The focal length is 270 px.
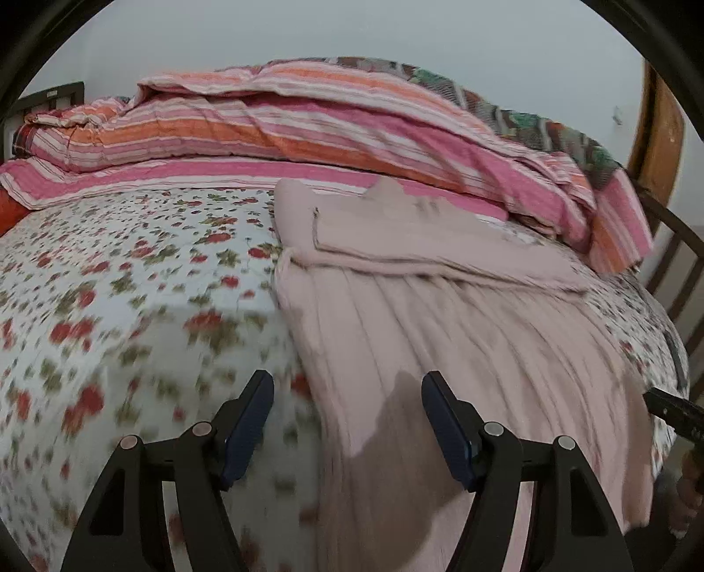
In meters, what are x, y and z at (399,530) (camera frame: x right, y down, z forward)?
(0.019, 0.084, 0.073)

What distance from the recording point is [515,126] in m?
0.477

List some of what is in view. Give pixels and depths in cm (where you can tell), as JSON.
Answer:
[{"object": "thicker band", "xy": [396, 238]}, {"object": "wooden door", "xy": [660, 128]}, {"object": "pale pink garment", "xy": [440, 308], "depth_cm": 18.1}, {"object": "floral bedsheet", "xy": [132, 286], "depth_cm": 15.0}]

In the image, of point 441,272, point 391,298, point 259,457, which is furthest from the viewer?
point 441,272

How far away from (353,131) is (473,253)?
289 mm

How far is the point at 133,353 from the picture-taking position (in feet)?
0.363

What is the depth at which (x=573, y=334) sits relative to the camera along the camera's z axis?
0.188m

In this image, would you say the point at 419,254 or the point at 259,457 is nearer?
the point at 259,457

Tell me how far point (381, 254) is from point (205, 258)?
0.138m

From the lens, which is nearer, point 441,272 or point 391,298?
point 391,298

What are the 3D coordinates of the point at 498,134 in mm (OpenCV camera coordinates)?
(367, -418, 484)

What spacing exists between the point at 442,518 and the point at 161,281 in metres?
0.214

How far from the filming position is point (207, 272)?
0.578ft

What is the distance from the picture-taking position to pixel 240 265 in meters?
0.191

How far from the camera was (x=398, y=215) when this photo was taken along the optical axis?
0.321 metres

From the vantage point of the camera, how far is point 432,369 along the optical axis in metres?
0.137

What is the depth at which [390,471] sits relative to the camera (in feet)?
0.302

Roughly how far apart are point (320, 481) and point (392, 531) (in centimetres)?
3.6
